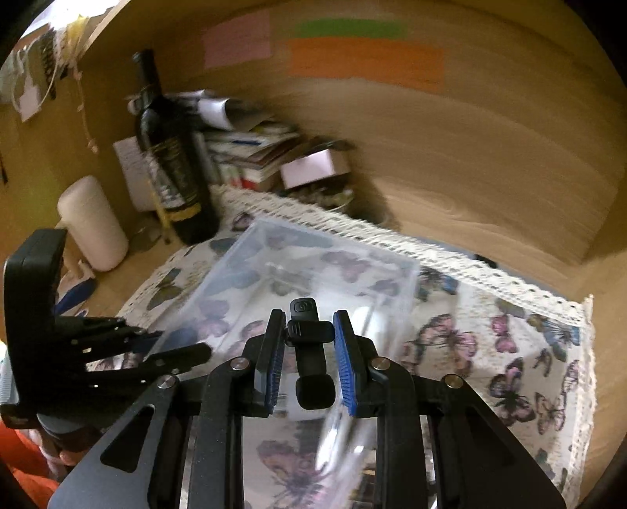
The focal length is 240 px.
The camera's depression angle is 48°.
